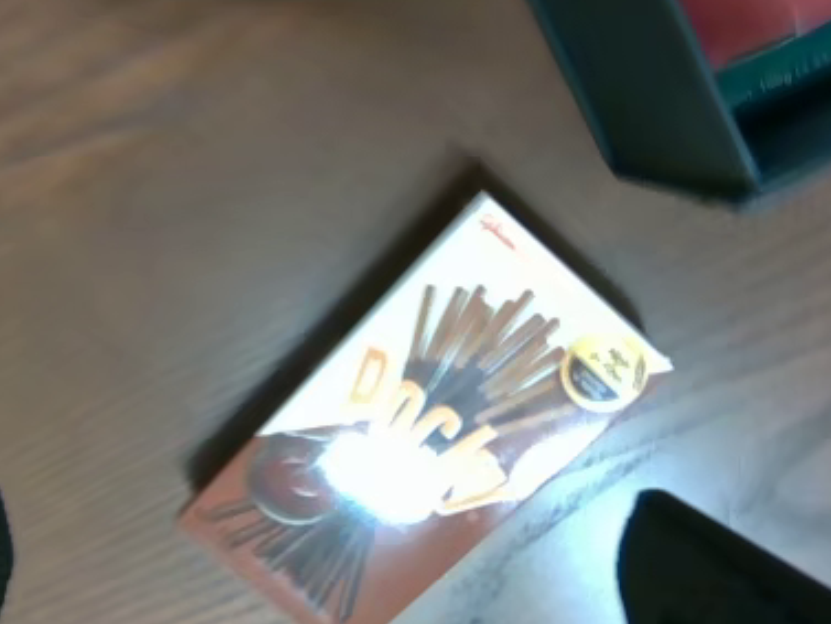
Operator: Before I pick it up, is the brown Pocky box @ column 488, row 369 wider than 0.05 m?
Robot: yes
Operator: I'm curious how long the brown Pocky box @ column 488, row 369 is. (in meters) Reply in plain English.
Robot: A ruler laid along the brown Pocky box @ column 488, row 369 would read about 0.144 m.
